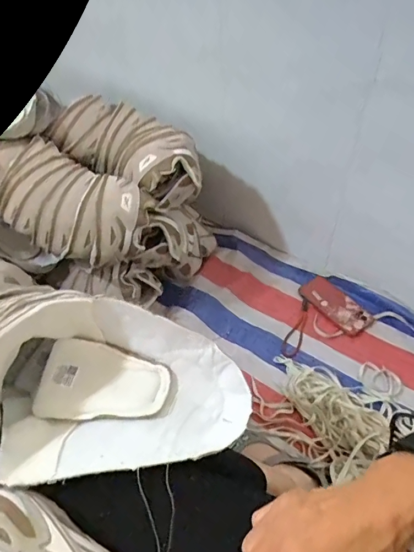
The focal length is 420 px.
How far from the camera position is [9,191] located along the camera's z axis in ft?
2.411

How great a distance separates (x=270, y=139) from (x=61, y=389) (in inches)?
24.30

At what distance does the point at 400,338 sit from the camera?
33.25 inches

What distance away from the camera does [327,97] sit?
24.18 inches

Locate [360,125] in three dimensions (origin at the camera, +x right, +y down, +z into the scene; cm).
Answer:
(22.3, -21.8, 60.6)

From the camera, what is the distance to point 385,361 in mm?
802

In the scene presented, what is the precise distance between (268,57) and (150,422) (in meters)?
0.577

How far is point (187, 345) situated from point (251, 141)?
1.931ft

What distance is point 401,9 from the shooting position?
350 millimetres

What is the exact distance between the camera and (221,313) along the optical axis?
0.891 m

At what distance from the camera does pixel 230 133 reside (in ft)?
2.975

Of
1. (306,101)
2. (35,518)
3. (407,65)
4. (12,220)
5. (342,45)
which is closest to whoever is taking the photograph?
(35,518)

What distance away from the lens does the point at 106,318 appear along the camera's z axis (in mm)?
413

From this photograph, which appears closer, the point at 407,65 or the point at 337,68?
the point at 407,65

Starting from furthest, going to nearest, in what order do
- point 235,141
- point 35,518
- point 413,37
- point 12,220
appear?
point 235,141 → point 12,220 → point 413,37 → point 35,518

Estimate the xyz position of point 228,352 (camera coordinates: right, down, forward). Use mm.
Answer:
(44, 156, 845)

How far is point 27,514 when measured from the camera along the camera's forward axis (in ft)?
1.046

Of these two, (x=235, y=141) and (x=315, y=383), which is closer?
(x=315, y=383)

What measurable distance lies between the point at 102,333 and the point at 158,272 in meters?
0.510

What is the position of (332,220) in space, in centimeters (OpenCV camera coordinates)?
(26.3, -11.7, 87.5)

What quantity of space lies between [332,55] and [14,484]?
0.583 m

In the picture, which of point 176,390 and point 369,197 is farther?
point 369,197

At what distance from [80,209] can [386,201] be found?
1.755 ft
